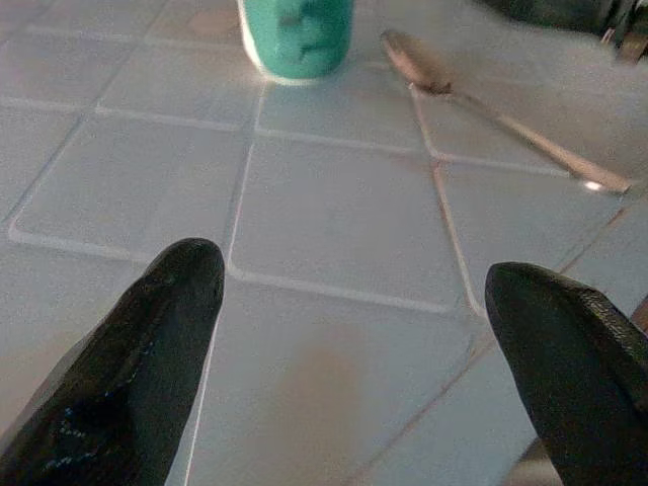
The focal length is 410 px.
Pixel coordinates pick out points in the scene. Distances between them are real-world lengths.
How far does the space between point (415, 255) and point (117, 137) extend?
0.626 feet

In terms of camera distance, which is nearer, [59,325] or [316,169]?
[59,325]

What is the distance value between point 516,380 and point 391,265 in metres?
0.10

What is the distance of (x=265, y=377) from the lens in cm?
15.1

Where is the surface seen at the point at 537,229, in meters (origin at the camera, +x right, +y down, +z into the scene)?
(0.105, -0.005, 0.208)

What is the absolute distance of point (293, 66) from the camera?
0.899 feet

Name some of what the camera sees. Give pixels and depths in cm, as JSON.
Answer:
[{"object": "mug", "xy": [296, 39], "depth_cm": 25.6}, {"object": "spoon", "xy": [487, 111], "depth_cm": 27.8}]

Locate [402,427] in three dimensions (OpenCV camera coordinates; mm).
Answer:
(25, 65, 141)

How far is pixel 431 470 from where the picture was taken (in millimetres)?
133

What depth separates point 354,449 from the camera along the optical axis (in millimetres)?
136

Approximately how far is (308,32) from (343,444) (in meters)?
0.23

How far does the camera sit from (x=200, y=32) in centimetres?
34.8

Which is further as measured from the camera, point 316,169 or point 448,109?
point 448,109

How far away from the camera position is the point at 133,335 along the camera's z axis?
0.06 meters

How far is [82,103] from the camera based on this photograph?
273mm

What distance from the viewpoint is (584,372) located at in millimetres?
68

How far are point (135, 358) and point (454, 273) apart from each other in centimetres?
15.2

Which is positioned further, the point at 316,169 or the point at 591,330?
the point at 316,169
